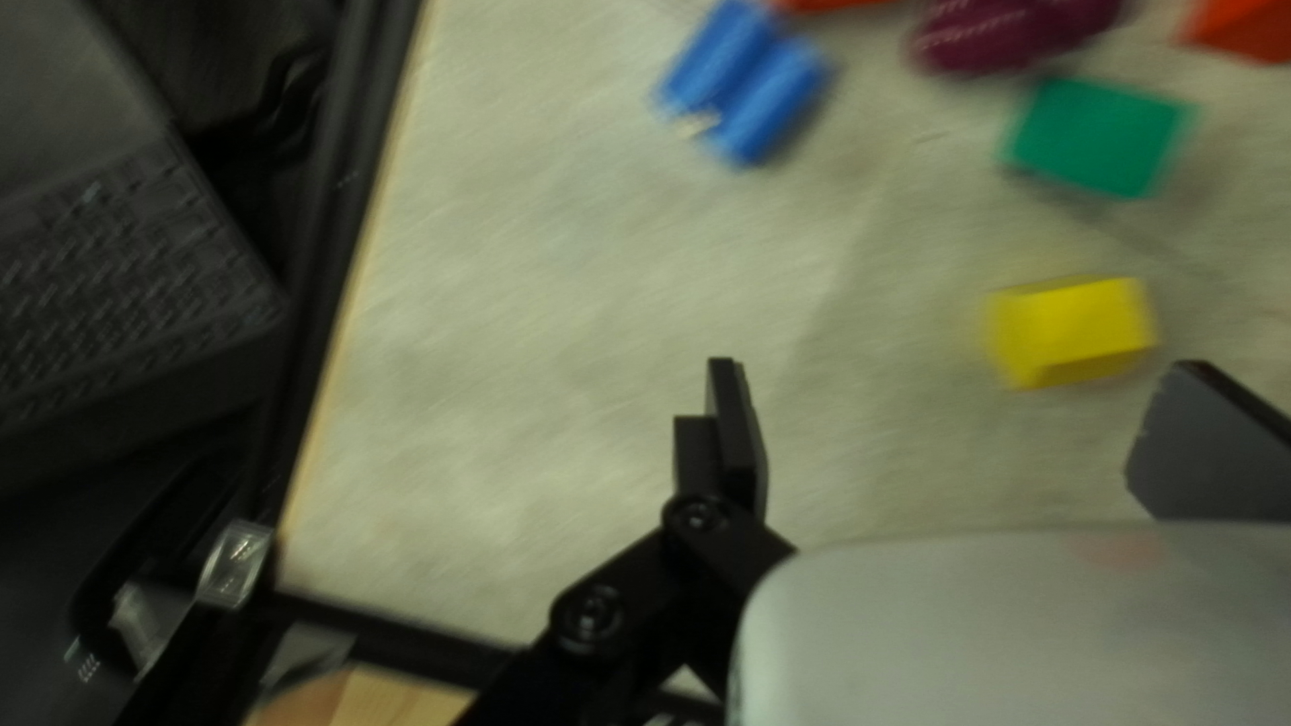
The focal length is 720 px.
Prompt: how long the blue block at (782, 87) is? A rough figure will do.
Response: 4 cm

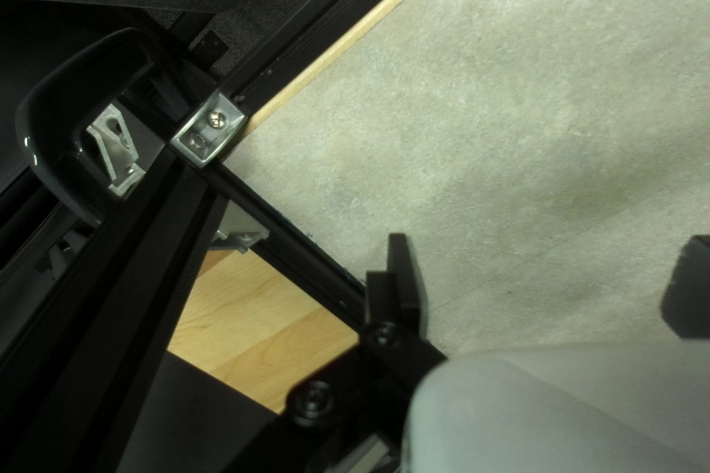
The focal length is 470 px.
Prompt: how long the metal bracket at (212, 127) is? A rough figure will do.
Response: 3 cm

